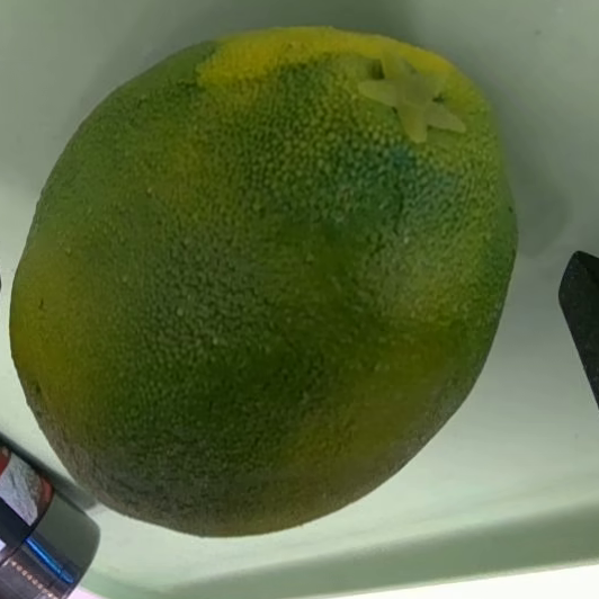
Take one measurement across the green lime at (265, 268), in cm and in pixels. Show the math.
True size ≈ 6.3 cm
Edges: (189, 533), (335, 29)
Apparent size = √((335 − 189)² + (533 − 29)²) = 525 px
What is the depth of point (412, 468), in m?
0.196
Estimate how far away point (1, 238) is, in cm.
17.0
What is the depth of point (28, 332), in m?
0.089
